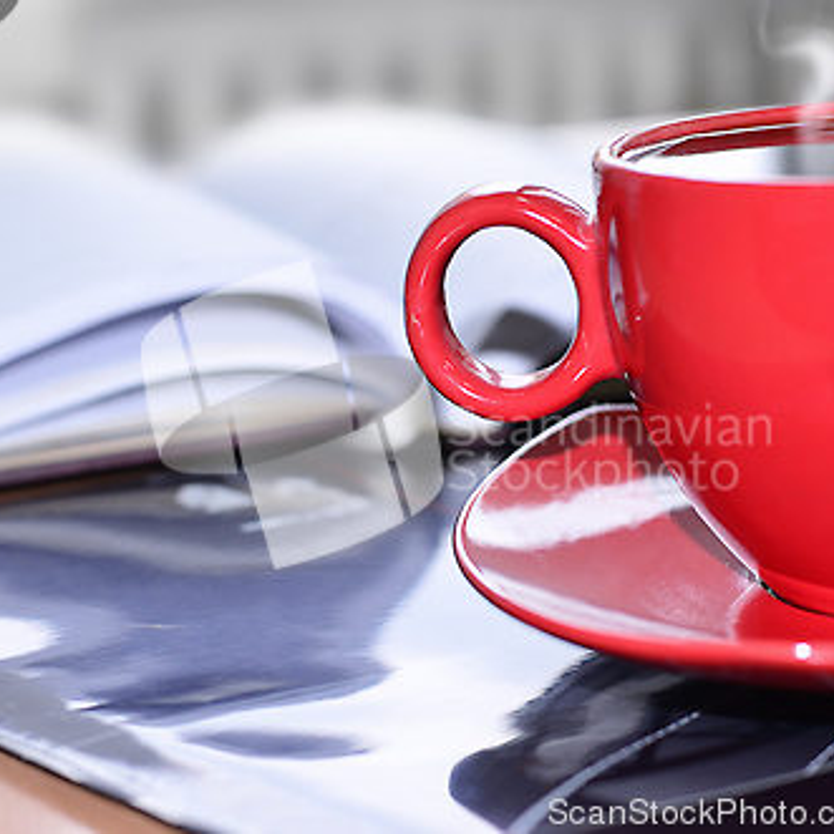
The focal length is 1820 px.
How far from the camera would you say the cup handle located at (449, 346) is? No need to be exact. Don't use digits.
Two hundred seventy-nine millimetres
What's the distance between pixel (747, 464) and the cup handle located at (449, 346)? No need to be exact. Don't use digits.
Fifty-four millimetres
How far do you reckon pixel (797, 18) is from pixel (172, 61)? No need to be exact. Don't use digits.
One hundred thirty-two millimetres
